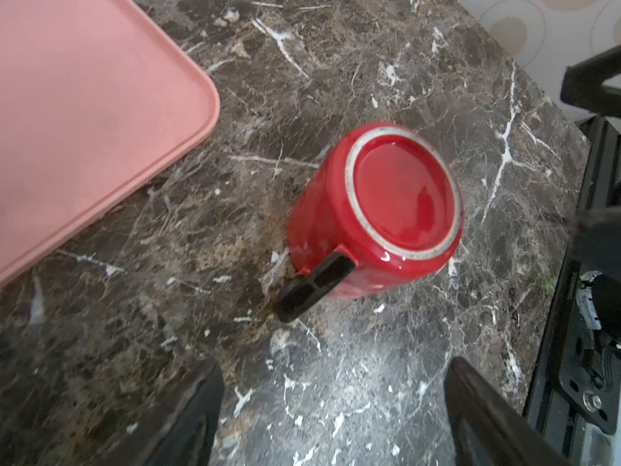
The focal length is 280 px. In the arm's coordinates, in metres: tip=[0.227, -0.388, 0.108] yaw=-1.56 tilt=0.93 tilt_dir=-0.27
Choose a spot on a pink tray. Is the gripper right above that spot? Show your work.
Pink tray: pixel (72, 101)
Where the gripper would land: (279, 359)
Gap right in the picture ~ -0.144 m
Gap up in the picture ~ 0.142 m
Picture right, in the arm's axes = (cos(yaw), sin(yaw)) = (cos(-1.56), sin(-1.56)) = (0.011, -1.000)
Picture up, in the arm's axes = (-sin(yaw), cos(yaw)) = (1.000, 0.011)
Move = gap right * picture right + gap up * picture up = -0.144 * (0.011, -1.000) + 0.142 * (1.000, 0.011) = (0.140, 0.146) m
Goal = tip + move = (0.227, -0.388) + (0.140, 0.146) = (0.367, -0.242) m
Length of the move = sqrt(0.140**2 + 0.146**2) = 0.202 m
Lined up (within 0.02 m)? 0.202 >= 0.02, so no
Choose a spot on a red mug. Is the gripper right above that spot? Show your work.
Red mug: pixel (377, 216)
Where the gripper would land: (279, 359)
Gap right in the picture ~ 0.027 m
Gap up in the picture ~ 0.062 m
Picture right, in the arm's axes = (cos(yaw), sin(yaw)) = (cos(-1.56), sin(-1.56)) = (0.011, -1.000)
Picture up, in the arm's axes = (-sin(yaw), cos(yaw)) = (1.000, 0.011)
Move = gap right * picture right + gap up * picture up = 0.027 * (0.011, -1.000) + 0.062 * (1.000, 0.011) = (0.062, -0.026) m
Goal = tip + move = (0.227, -0.388) + (0.062, -0.026) = (0.289, -0.414) m
Length of the move = sqrt(0.062**2 + (-0.026)**2) = 0.067 m
Lined up (within 0.02 m)? 0.067 >= 0.02, so no
